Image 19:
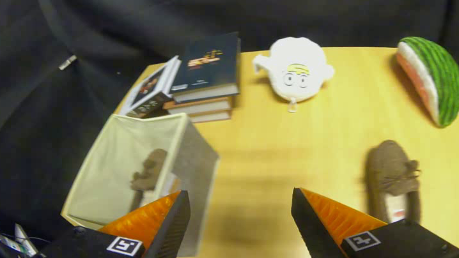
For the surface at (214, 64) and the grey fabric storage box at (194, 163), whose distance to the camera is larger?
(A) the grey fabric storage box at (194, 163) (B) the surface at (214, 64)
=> B
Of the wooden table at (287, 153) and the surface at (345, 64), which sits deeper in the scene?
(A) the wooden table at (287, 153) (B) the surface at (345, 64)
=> B
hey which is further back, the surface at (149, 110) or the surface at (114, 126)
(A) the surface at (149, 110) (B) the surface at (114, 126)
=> A
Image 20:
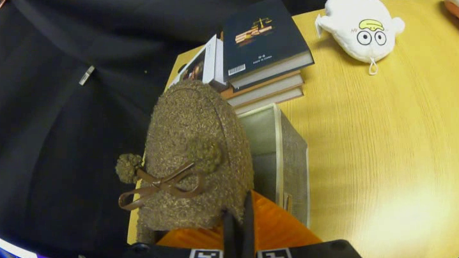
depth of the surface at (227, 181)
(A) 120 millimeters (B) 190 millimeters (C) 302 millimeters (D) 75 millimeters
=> A
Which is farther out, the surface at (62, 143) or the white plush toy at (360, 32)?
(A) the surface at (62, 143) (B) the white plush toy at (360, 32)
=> A
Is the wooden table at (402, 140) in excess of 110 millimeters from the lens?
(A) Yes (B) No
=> A
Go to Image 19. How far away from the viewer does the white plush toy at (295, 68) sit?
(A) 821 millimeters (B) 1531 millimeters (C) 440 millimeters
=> C
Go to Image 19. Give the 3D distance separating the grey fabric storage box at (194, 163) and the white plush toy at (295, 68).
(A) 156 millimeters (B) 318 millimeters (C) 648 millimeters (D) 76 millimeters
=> B
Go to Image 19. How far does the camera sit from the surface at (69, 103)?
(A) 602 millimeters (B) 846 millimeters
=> B
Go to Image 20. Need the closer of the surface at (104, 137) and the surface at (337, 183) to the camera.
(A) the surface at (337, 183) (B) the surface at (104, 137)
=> A
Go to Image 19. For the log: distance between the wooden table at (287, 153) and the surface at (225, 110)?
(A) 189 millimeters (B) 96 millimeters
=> A
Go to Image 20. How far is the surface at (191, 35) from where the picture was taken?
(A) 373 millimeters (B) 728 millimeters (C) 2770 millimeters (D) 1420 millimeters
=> B
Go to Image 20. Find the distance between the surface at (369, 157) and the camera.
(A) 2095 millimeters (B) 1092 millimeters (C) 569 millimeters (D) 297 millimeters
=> D
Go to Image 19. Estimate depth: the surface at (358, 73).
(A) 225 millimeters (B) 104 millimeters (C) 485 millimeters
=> C
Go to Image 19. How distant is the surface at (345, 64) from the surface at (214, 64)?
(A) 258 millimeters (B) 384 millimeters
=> B
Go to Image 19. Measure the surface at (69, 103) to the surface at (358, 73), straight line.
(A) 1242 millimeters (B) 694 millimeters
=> A
